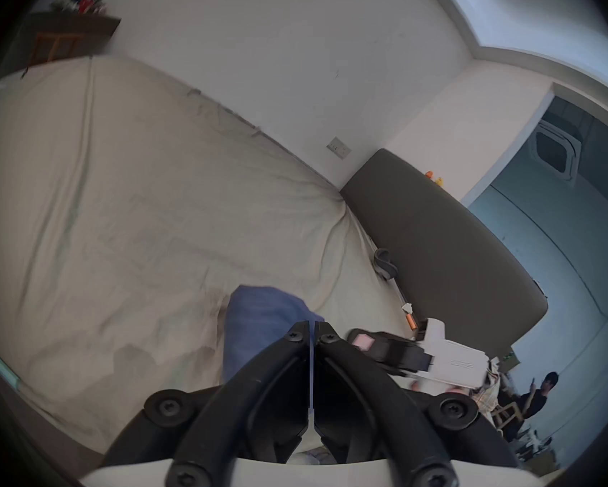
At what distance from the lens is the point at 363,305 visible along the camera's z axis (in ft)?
1.811

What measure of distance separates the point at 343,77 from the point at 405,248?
3.779 feet

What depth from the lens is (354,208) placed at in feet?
4.491

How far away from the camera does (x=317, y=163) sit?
1.446 m

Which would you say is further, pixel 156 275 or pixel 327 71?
pixel 327 71

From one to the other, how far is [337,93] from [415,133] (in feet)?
2.117

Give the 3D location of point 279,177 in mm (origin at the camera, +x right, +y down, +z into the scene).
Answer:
(-105, -272, 817)

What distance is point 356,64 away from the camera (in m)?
0.975

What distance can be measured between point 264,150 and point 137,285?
934mm

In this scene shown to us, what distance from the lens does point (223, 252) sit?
1.138 ft

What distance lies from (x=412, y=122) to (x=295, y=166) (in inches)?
40.99

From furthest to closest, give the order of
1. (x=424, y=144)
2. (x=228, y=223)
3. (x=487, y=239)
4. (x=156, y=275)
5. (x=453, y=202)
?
(x=424, y=144)
(x=453, y=202)
(x=487, y=239)
(x=228, y=223)
(x=156, y=275)

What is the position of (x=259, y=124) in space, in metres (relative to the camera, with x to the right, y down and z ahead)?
(-0.300, -0.779, 1.184)

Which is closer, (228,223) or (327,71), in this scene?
(228,223)

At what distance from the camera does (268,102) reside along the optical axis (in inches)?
43.10

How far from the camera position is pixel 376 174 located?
1.313m

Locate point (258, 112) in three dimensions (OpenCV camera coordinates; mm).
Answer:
(-305, -840, 1128)

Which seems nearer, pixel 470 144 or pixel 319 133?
pixel 470 144

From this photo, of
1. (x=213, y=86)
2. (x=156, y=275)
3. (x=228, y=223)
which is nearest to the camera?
(x=156, y=275)

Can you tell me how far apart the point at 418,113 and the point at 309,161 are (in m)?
0.988

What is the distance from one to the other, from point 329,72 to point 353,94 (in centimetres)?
23.3

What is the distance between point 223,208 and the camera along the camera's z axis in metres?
0.431

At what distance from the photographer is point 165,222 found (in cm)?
29.1
